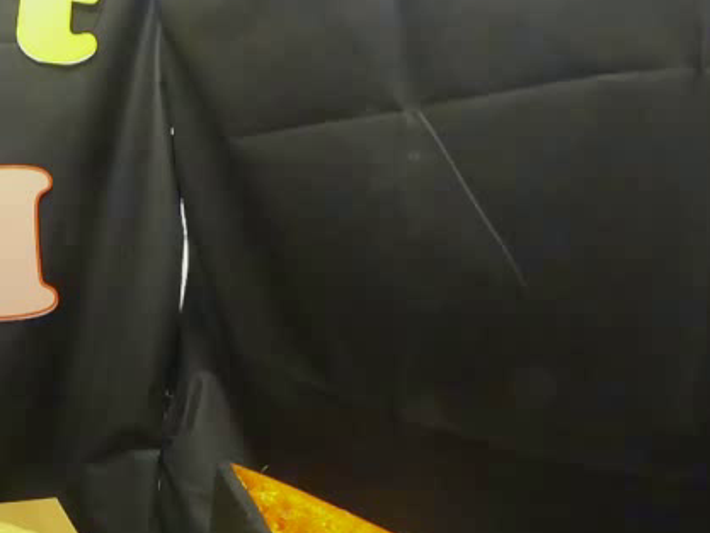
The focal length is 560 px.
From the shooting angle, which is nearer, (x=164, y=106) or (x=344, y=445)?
(x=344, y=445)

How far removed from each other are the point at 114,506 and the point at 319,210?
31.67 inches

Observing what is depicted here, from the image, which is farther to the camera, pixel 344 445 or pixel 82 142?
pixel 82 142

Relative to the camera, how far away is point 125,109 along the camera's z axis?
92.1cm

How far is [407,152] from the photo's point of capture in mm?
604

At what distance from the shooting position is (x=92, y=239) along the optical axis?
0.909 meters

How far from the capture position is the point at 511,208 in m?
0.528

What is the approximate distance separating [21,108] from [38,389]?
0.604m

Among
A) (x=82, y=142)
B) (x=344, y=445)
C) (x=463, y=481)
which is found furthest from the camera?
(x=82, y=142)

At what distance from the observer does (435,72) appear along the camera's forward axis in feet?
1.857

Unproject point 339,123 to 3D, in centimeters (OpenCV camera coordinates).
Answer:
(-1.0, -19.7, 66.7)

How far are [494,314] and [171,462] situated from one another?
29.65 inches

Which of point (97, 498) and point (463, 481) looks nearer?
point (463, 481)

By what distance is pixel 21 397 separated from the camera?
83.8cm

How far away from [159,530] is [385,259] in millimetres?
843

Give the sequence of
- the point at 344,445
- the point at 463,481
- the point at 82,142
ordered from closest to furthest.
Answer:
the point at 463,481, the point at 344,445, the point at 82,142

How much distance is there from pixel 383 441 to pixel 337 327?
0.572 ft

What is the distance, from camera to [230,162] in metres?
0.824

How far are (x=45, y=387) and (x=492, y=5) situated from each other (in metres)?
0.986

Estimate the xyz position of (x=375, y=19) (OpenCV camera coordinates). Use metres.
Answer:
(0.054, -0.325, 0.608)

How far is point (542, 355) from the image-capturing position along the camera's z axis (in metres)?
0.513

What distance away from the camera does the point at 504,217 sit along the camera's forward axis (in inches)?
21.02

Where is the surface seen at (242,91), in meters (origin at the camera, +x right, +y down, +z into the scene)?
(-0.154, -0.298, 0.777)
